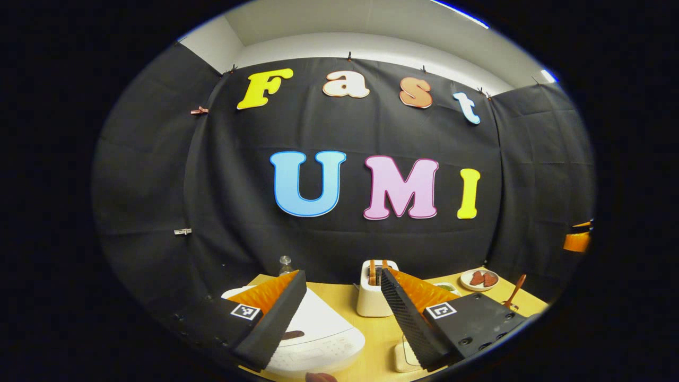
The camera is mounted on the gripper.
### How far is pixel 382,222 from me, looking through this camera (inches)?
27.8 in

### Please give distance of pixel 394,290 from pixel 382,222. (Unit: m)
0.631 m

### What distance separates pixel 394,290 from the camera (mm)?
96 mm

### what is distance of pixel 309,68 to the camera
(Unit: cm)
70.6 cm

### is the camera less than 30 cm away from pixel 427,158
Nope

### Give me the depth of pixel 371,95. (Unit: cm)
71.4 cm

